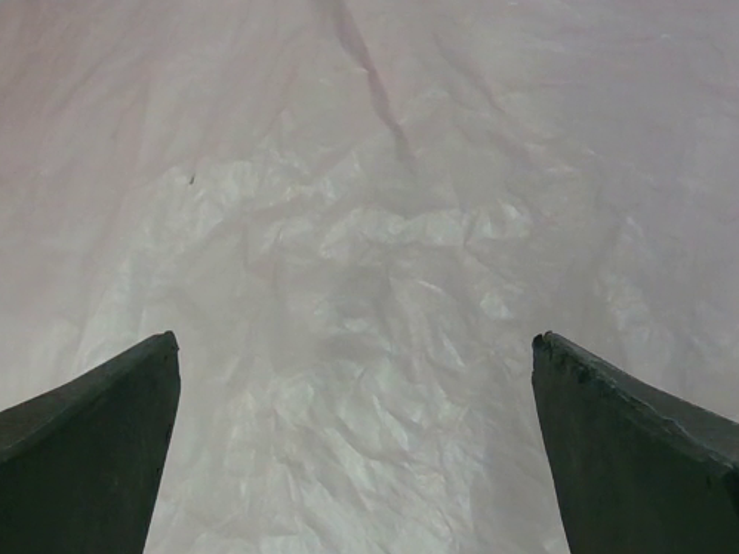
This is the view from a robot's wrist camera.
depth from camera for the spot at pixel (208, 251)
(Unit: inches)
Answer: 12.2
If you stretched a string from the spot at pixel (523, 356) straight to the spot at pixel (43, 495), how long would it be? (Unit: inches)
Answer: 7.8
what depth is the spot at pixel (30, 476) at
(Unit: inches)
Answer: 3.2
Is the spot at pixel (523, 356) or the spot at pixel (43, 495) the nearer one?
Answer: spot at pixel (43, 495)
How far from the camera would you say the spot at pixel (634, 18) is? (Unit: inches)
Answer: 10.5
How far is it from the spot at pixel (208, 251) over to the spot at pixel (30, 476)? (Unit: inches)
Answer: 9.2
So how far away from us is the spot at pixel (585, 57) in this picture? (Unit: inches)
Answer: 10.7
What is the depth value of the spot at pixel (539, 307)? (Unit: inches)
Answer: 10.0
